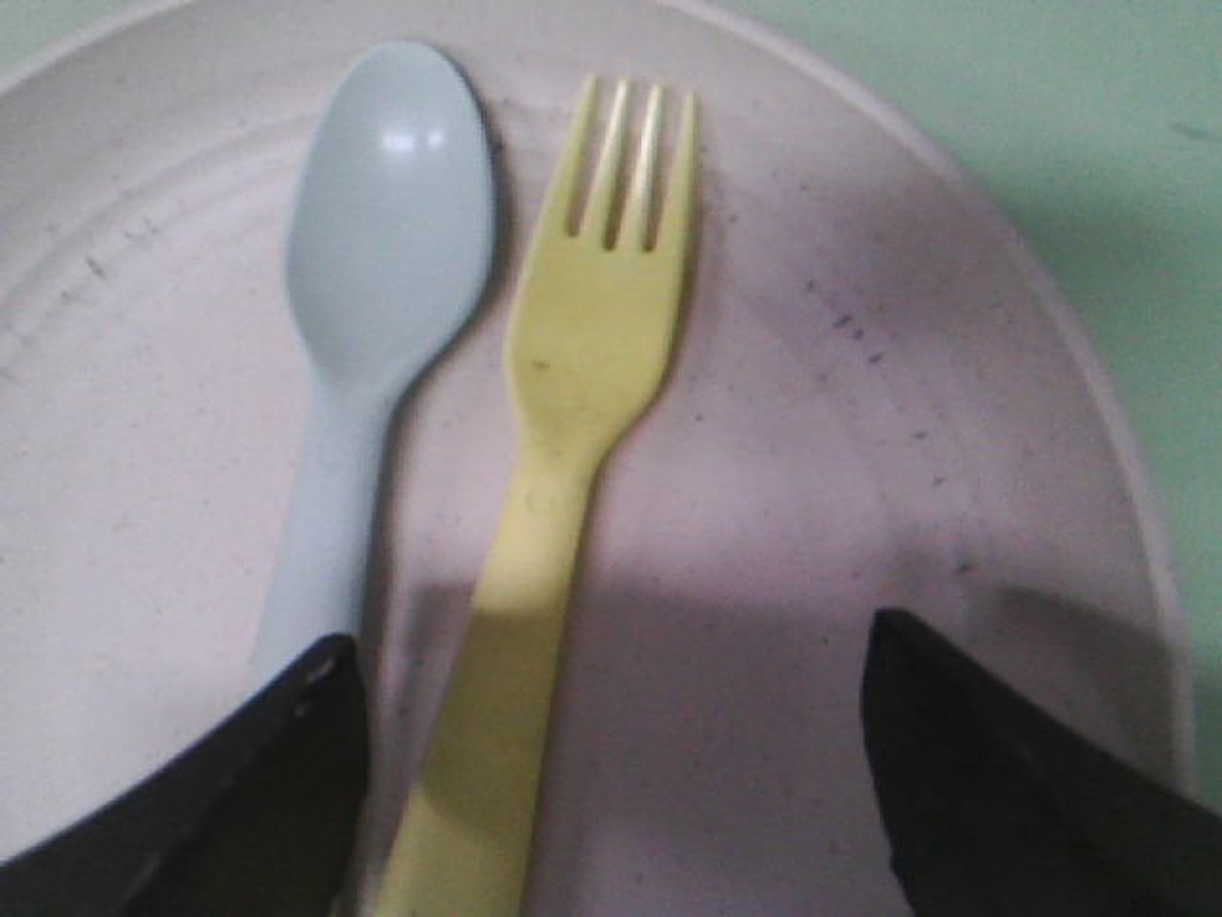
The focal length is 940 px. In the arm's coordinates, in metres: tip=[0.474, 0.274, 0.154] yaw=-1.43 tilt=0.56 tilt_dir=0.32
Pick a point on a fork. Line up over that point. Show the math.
Fork: at (600, 287)
Where the gripper would land: (647, 681)
Offset right in the image ≈ -0.004 m
Offset up in the image ≈ 0.058 m
Image right, in the arm's axes = (cos(yaw), sin(yaw)) = (cos(-1.43), sin(-1.43)) = (0.140, -0.990)
Image up, in the arm's axes = (-sin(yaw), cos(yaw)) = (0.990, 0.140)
Move = offset right × image right + offset up × image up = -0.004 × (0.140, -0.990) + 0.058 × (0.990, 0.140) = (0.057, 0.012) m
Target = tip + move = (0.474, 0.274) + (0.057, 0.012) = (0.531, 0.286) m
Distance to move = √(0.057² + 0.012²) = 0.058 m
Lined up to begin with (within 0.02 m)? 0.058 ≥ 0.02, so no
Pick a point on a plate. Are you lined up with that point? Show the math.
Plate: at (884, 425)
Where the gripper would land: (647, 681)
Offset right in the image ≈ 0.038 m
Offset up in the image ≈ 0.037 m
Image right, in the arm's axes = (cos(yaw), sin(yaw)) = (cos(-1.43), sin(-1.43)) = (0.140, -0.990)
Image up, in the arm's axes = (-sin(yaw), cos(yaw)) = (0.990, 0.140)
Move = offset right × image right + offset up × image up = 0.038 × (0.140, -0.990) + 0.037 × (0.990, 0.140) = (0.042, -0.032) m
Target = tip + move = (0.474, 0.274) + (0.042, -0.032) = (0.516, 0.242) m
Distance to move = √(0.042² + (-0.032)²) = 0.053 m
Lined up (within 0.02 m)? 0.053 ≥ 0.02, so no
